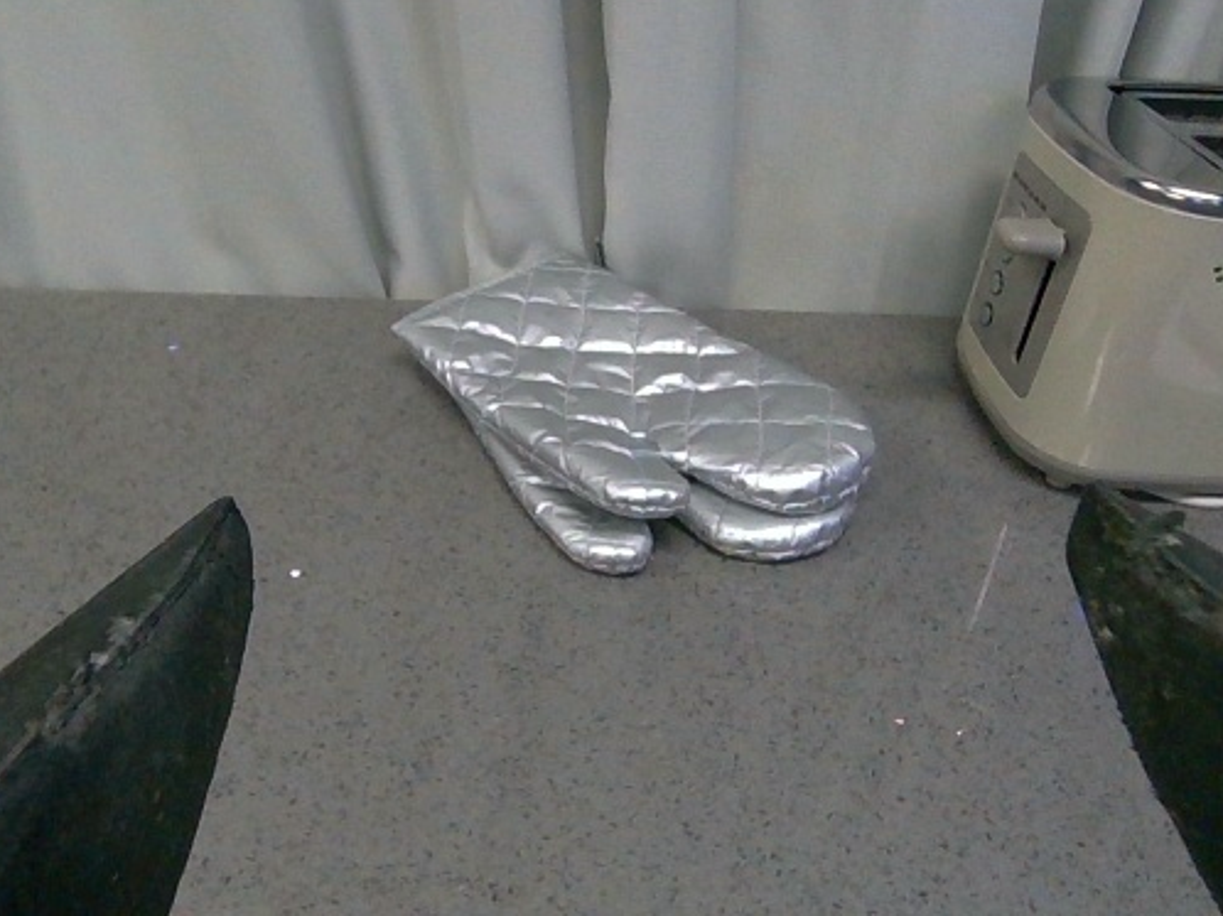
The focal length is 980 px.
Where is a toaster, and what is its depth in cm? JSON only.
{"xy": [1150, 337], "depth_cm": 46.4}
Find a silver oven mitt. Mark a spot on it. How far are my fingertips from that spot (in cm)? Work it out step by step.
Where the fingertips would meet: at (656, 519), depth: about 10.2 cm
Silver oven mitt: at (597, 389), depth: about 55.0 cm
Forward = object depth - fingertip depth = 55.0 - 10.2 = 44.8 cm
Right of the fingertips: about 1.3 cm
Down from the fingertips: about 0.8 cm
Total distance = sqrt(forward^2 + right^2 + down^2) = sqrt(44.8^2 + 1.3^2 + 0.8^2) = 44.8 cm
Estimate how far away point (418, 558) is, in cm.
47.9
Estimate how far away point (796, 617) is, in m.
0.454
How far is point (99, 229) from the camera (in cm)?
66.6
